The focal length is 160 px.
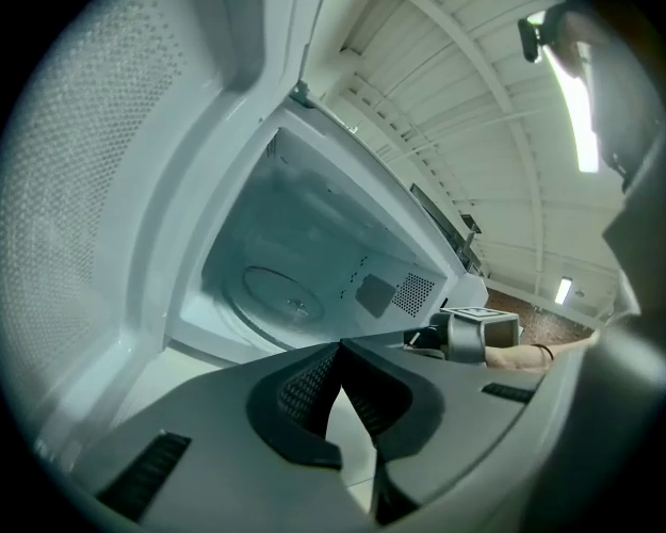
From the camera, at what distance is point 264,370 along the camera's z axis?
2.48 inches

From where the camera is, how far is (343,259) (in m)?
0.42

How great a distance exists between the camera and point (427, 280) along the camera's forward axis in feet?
0.80

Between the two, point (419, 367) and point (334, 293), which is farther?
point (334, 293)

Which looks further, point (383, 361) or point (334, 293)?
point (334, 293)

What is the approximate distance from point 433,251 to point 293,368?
7.80 inches

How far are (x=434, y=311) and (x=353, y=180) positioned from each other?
22.8cm

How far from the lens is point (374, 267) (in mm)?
371

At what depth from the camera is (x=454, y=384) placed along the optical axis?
46 millimetres

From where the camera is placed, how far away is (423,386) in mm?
50

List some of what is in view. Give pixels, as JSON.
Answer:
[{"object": "clear glass turntable plate", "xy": [278, 292]}]

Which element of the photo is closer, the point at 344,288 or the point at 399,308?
the point at 399,308

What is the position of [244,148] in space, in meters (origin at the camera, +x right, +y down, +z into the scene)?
(-0.062, -0.082, 0.089)

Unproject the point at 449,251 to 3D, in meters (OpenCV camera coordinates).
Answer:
(0.162, -0.021, 0.194)

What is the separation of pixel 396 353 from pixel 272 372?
0.208 feet

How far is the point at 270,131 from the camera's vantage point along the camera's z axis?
3.62 inches

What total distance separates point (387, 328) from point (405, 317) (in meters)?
0.04

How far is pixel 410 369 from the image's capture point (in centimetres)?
6.1
